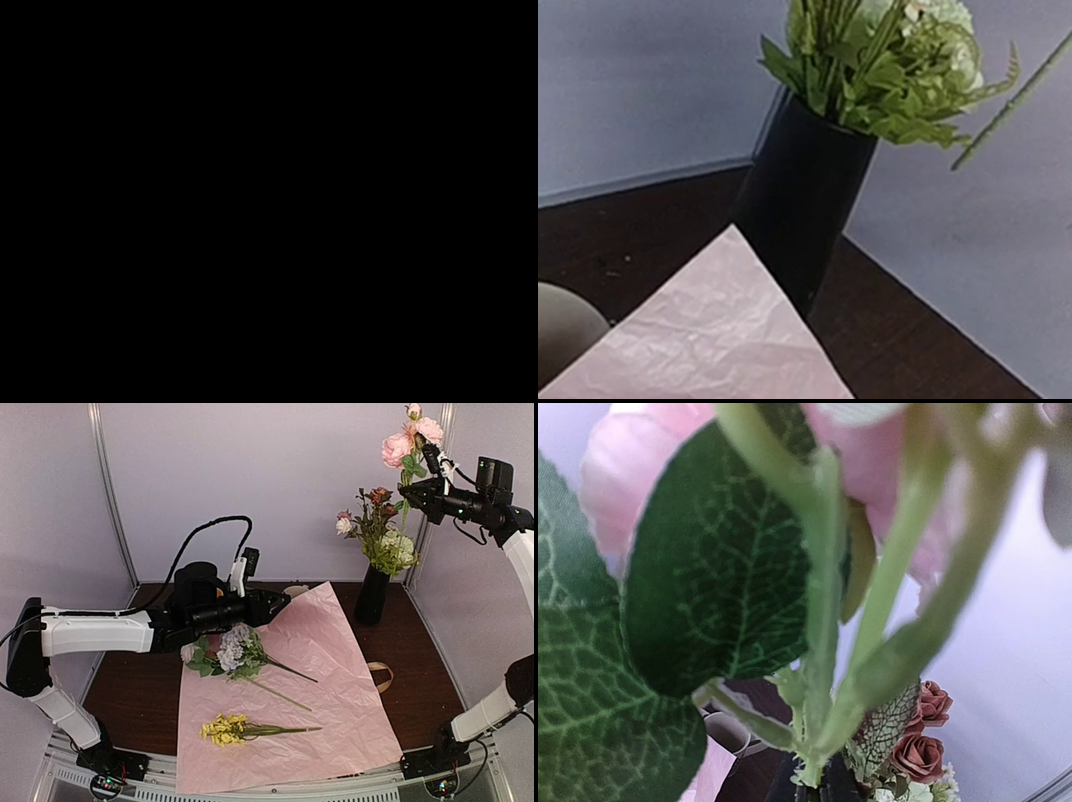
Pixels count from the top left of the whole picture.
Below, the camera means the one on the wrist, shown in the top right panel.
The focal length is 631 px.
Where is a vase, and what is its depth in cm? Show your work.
Pixel: (796, 199)
Edges: (743, 185), (844, 226)
Apparent span = sqrt((844 - 743)^2 + (226 - 185)^2) = 109 px
True span ≈ 8.3 cm
Depth = focal length * true span / apparent span = 631 * 8.3 / 109 = 48.0 cm
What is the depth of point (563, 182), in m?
0.573
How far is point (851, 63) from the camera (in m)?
0.381
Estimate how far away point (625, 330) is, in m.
0.241
